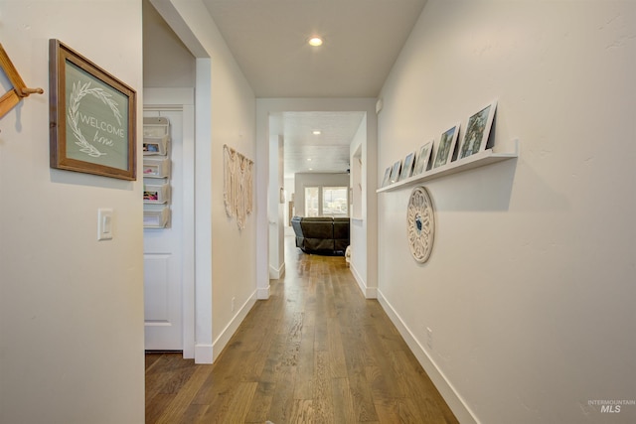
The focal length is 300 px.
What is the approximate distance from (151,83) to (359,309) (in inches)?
117

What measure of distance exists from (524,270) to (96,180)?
1586 millimetres

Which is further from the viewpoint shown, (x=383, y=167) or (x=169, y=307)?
(x=383, y=167)

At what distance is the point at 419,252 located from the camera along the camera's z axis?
85.3 inches

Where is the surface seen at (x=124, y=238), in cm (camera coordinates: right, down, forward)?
(-79, 11, 121)

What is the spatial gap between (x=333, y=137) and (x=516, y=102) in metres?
4.81

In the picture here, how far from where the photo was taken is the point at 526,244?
1.08 m

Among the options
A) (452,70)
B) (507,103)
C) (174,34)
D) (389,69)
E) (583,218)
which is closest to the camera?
(583,218)

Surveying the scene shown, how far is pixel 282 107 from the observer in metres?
3.88

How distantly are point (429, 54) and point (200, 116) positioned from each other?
5.61 feet

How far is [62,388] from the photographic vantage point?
3.07ft

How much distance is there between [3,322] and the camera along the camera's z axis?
75cm

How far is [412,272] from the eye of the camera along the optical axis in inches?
93.9

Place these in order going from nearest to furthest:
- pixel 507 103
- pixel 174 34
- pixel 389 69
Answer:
pixel 507 103
pixel 174 34
pixel 389 69

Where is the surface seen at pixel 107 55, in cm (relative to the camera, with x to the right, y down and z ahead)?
(-79, -59, 112)

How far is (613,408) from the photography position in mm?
777

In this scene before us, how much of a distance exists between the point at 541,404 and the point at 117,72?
1966mm

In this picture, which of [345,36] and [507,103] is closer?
[507,103]

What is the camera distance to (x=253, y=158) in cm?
373

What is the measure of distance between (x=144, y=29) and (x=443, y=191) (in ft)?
7.54

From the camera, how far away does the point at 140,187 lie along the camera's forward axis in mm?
1328

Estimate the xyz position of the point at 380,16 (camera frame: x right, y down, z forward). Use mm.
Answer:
(467, -1471, 2240)

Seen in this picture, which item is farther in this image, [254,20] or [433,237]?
[254,20]
